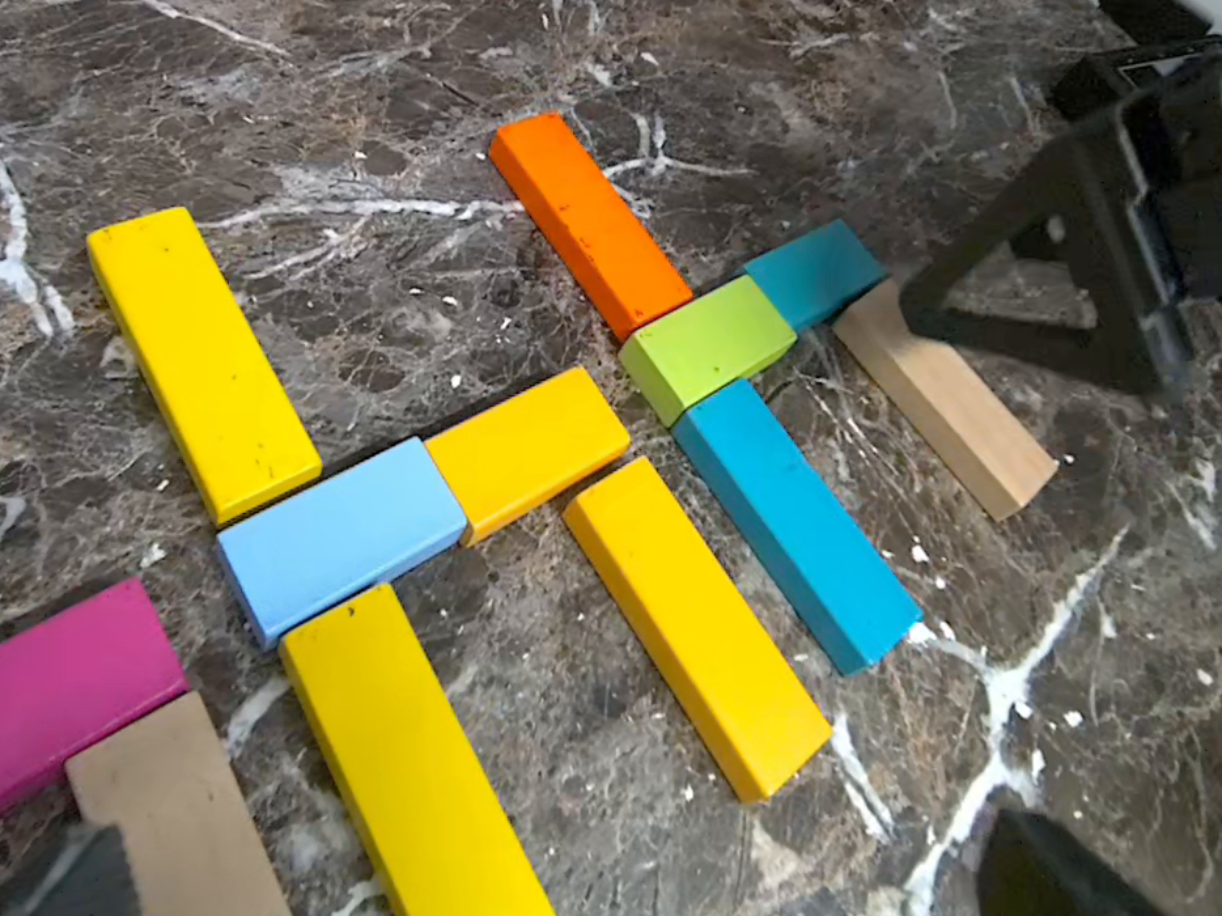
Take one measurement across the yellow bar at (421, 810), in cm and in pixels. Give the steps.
Real size ≈ 3.2 cm
Opposite edges: (361, 839), (489, 779)
Size in pixels = √((489 − 361)² + (839 − 779)²) = 141 px
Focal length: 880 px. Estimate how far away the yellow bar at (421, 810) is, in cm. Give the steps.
Depth = focal length × real size / size in pixels = 880 × 3.2 / 141 = 20.0 cm
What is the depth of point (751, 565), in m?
0.284
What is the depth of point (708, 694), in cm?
24.2
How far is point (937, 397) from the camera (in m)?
0.330
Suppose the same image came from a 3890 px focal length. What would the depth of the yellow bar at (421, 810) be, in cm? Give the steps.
Depth = focal length × real size / size in pixels = 3890 × 3.2 / 141 = 88.3 cm
